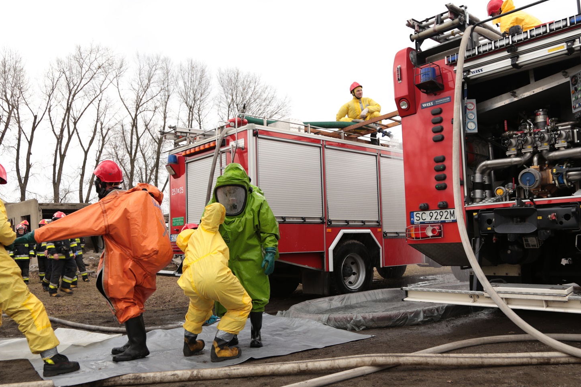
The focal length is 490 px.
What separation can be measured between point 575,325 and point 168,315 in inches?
205

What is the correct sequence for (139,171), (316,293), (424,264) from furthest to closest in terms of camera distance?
(139,171) > (424,264) > (316,293)

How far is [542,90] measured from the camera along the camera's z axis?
4.79m

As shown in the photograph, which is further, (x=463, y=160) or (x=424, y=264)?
(x=424, y=264)

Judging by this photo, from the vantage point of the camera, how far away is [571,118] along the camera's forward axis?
5175 millimetres

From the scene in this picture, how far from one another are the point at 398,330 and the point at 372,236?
3418 millimetres

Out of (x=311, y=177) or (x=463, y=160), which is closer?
(x=463, y=160)

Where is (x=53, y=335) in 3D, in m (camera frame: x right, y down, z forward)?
(-1.76, 1.06, 3.55)

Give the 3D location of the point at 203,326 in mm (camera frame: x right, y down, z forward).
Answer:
(-977, 1496, 5417)

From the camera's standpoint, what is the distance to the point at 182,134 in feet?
28.2

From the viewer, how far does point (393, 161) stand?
30.7 feet

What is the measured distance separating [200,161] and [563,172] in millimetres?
5484

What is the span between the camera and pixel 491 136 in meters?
5.53

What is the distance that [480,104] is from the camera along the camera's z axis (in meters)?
5.21

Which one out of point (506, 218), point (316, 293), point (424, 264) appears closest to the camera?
point (506, 218)

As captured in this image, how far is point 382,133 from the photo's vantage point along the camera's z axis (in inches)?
365

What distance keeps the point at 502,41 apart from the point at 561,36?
50cm

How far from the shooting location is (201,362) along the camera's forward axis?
3888mm

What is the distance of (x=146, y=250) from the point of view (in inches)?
153

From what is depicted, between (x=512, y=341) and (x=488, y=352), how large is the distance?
40 cm

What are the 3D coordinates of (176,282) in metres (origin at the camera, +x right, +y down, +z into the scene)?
(-2.91, 2.25, 12.24)

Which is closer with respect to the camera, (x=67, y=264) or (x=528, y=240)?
(x=528, y=240)

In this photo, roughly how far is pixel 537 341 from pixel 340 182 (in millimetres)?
4501
